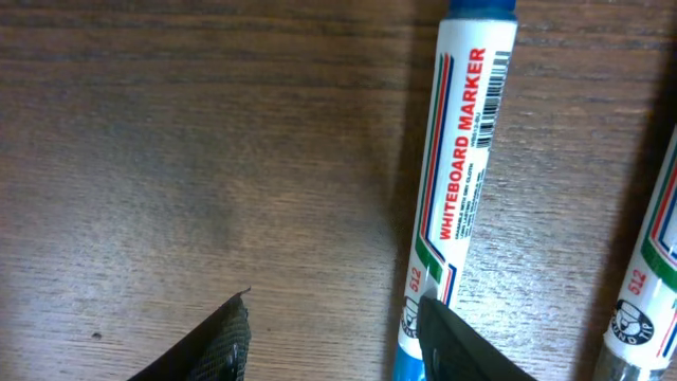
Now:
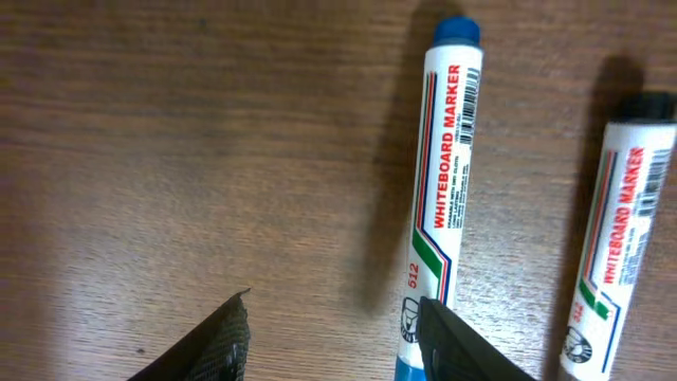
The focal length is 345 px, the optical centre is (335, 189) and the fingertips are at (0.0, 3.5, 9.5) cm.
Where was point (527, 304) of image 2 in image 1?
[567, 273]
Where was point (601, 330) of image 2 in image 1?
[669, 305]
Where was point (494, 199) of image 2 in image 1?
[535, 138]
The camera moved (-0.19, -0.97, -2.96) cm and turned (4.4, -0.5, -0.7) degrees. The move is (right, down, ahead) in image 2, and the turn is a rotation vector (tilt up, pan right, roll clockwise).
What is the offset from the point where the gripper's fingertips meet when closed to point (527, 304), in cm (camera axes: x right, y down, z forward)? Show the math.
Match in image 1: (567, 273)
Lens distortion: small
Corrected for the turn = (567, 273) rotated by (-4.4, 0.5, 0.7) degrees = (575, 305)
Parallax in x = 575 - 527 = 48 px
Pixels from centre = 575 - 335 = 240 px
Depth = (focal length · move right - pixels from centre · move ahead) / parallax = (345 · (-0.19) - 240 · (-2.96)) / 48 = (-65.55 - (-710.4)) / 48 = 644.85 / 48 = 13.4 cm
Right of the camera = (x - centre x) · depth / focal length = (527 - 335) · 13.4 / 345 = 7.5 cm
Down from the camera = (y - centre y) · depth / focal length = (304 - 189) · 13.4 / 345 = 4.5 cm
Offset = (right, down, depth) - fingertips = (7.5, 4.5, 13.4) - (0.0, 3.5, 9.5) = (7.5, 1.0, 3.9) cm
Would the fingertips close on that exact spot? no
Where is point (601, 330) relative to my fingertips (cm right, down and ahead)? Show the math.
Match in image 1: (669, 305)
Lens distortion: small
Corrected for the turn = (669, 305) rotated by (-4.4, 0.5, 0.7) degrees = (683, 341)
Parallax in x = 683 - 601 = 82 px
Pixels from centre = 683 - 335 = 348 px
Depth = (focal length · move right - pixels from centre · move ahead) / parallax = (345 · (-0.19) - 348 · (-2.96)) / 82 = (-65.55 - (-1030.08)) / 82 = 964.53 / 82 = 11.8 cm
Right of the camera = (x - centre x) · depth / focal length = (601 - 335) · 11.8 / 345 = 9.1 cm
Down from the camera = (y - centre y) · depth / focal length = (330 - 189) · 11.8 / 345 = 4.8 cm
Offset = (right, down, depth) - fingertips = (9.1, 4.8, 11.8) - (0.0, 3.5, 9.5) = (9.1, 1.3, 2.3) cm
Would the fingertips close on that exact spot? no
